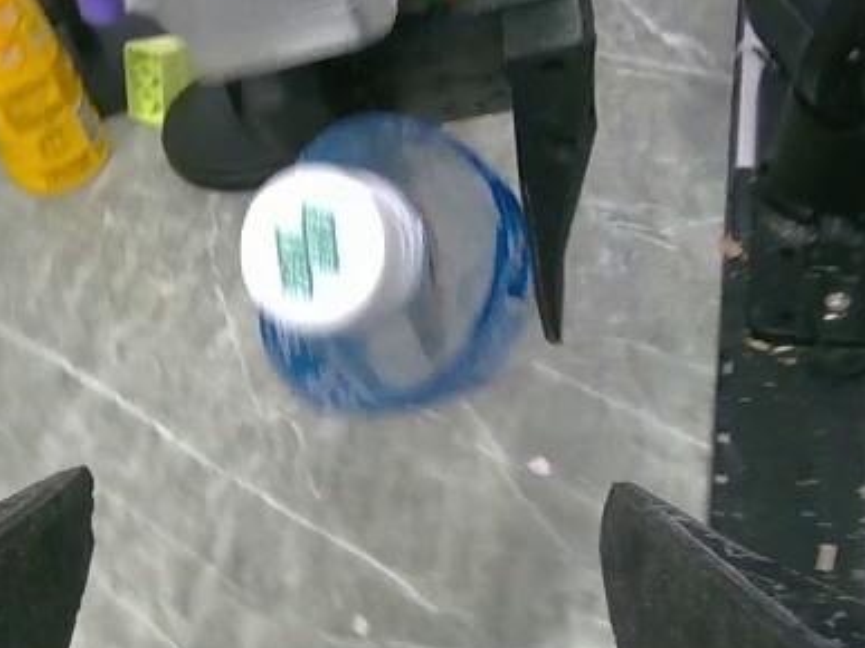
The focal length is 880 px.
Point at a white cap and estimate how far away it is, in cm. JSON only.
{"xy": [322, 249], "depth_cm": 15.9}
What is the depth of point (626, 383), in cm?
41.2
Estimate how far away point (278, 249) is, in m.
0.162
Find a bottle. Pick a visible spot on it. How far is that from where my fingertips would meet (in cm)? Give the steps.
Where the fingertips would meet: at (346, 500), depth ≈ 14.9 cm
Bottle: at (441, 313), depth ≈ 18.6 cm
Forward = object depth - fingertip depth = 18.6 - 14.9 = 3.7 cm
Right of the fingertips ≈ 1.9 cm
Down from the fingertips ≈ -3.5 cm
Straight-line distance = √(forward² + right² + down²) = √(3.7² + 1.9² + (-3.5)²) = 5.4 cm
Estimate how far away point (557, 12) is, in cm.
19.6
